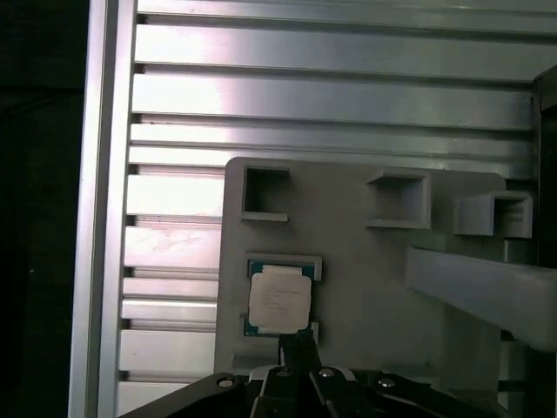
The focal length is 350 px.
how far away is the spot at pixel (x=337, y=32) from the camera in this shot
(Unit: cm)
About 27.4 cm.
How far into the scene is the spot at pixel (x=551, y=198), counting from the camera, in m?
About 0.254 m.
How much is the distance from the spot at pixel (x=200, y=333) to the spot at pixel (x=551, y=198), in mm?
About 282 mm.
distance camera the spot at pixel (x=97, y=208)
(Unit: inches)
About 10.5 in.
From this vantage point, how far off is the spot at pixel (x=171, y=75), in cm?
About 27.2 cm.
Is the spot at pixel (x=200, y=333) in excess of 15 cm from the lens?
Yes.
